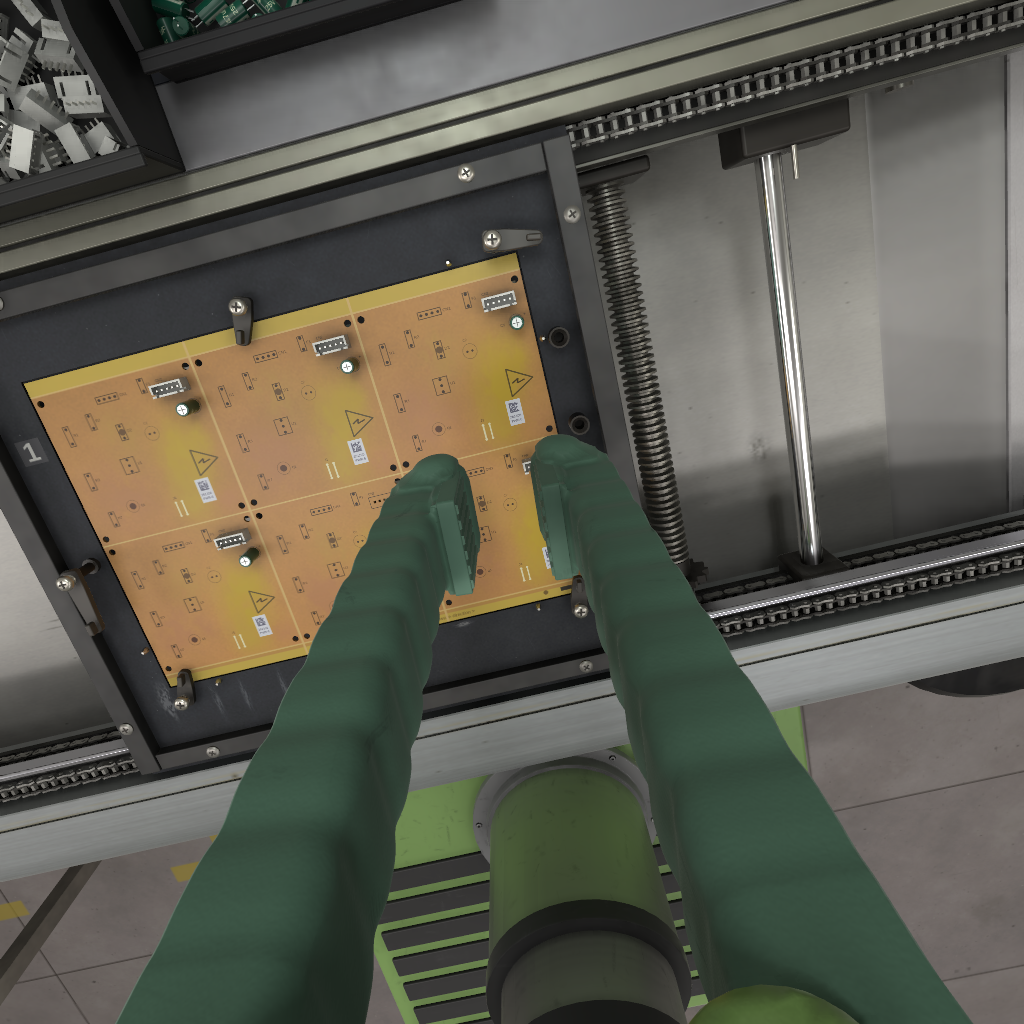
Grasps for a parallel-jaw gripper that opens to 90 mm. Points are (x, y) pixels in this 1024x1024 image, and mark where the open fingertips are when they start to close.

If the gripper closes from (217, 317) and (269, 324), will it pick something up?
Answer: Yes

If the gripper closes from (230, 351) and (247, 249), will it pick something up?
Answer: No

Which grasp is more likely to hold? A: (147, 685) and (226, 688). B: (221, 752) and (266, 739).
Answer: A

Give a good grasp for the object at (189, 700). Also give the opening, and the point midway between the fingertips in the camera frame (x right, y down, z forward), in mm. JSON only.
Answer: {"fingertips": [[159, 687], [214, 687]], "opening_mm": 29, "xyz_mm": [-176, 95, 351]}

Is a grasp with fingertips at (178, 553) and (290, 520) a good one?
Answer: Yes

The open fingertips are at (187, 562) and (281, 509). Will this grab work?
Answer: Yes

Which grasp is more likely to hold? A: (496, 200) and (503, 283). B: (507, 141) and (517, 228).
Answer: A

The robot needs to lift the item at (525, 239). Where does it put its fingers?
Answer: [[509, 202], [512, 280]]

